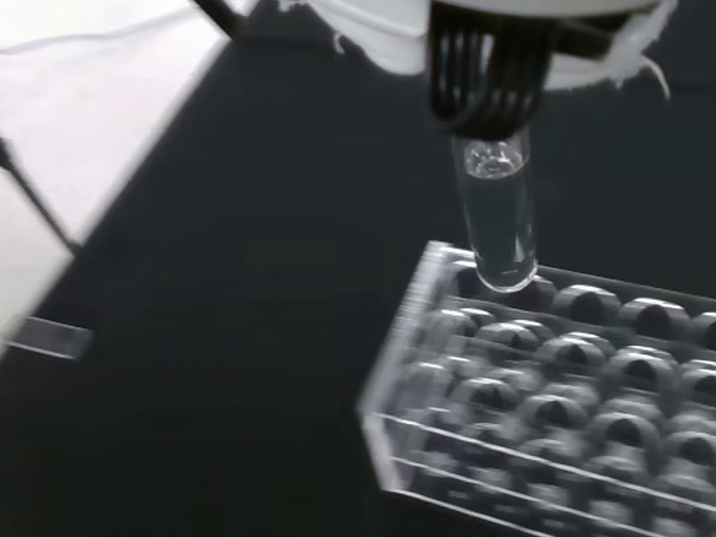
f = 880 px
Operator: Guess how far the spot at x=595, y=392 is from the lens.
Robot: Approx. 38.3 cm
Operator: Guess how far the spot at x=318, y=68 is from the lens.
Robot: Approx. 54.8 cm
Operator: Guess how far the spot at x=715, y=187 is from the lens.
Robot: Approx. 44.4 cm
Operator: Guess how far the spot at x=22, y=261 is from the lens.
Robot: Approx. 144.8 cm
Operator: Guess how far the spot at x=13, y=177 is from the lens.
Robot: Approx. 121.0 cm
Operator: Guess how far the spot at x=550, y=501 is from the lens.
Robot: Approx. 35.9 cm
Operator: How distant is the spot at x=715, y=187 from the spot at x=22, y=261?
Robot: Approx. 124.0 cm
Operator: Between the spot at x=191, y=327 and the spot at x=595, y=392, what's the distance?
Robot: Approx. 19.6 cm
